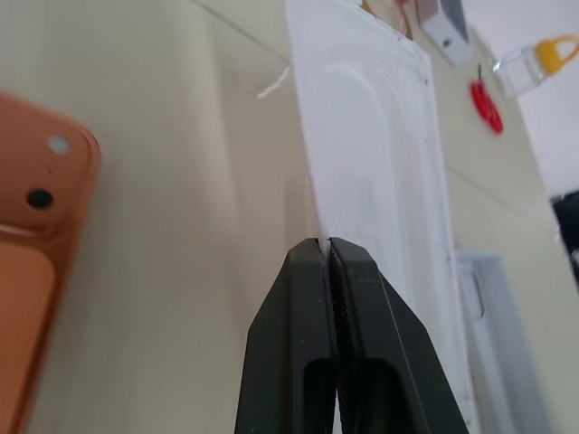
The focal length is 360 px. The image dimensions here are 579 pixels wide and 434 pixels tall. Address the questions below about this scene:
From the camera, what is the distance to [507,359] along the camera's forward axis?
0.31m

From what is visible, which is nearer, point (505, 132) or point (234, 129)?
point (234, 129)

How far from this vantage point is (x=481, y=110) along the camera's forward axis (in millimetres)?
521

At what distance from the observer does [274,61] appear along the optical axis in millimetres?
237

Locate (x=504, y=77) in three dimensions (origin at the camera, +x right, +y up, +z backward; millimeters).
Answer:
(398, 265, -657)

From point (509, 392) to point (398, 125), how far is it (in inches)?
10.91

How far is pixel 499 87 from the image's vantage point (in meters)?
0.68

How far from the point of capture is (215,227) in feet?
0.54

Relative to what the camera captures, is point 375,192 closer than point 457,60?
Yes

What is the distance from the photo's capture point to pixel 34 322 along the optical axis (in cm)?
10.2

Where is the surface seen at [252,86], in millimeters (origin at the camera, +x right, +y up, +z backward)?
(-22, 80, -214)

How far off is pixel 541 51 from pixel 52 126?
767mm

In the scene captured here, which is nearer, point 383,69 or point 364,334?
point 364,334

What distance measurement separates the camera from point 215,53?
0.20 m

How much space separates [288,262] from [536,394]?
37.9cm

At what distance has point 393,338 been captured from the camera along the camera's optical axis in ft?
0.20

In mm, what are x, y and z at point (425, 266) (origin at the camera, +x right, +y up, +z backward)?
(59, -21, -157)

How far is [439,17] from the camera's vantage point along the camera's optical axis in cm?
44.5

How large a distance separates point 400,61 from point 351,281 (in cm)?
12.9

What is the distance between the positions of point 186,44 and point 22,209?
0.12 meters

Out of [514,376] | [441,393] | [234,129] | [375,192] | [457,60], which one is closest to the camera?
[441,393]

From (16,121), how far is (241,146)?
9.9 cm

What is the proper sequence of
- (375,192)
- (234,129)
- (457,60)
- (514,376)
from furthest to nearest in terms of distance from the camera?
(457,60)
(514,376)
(234,129)
(375,192)
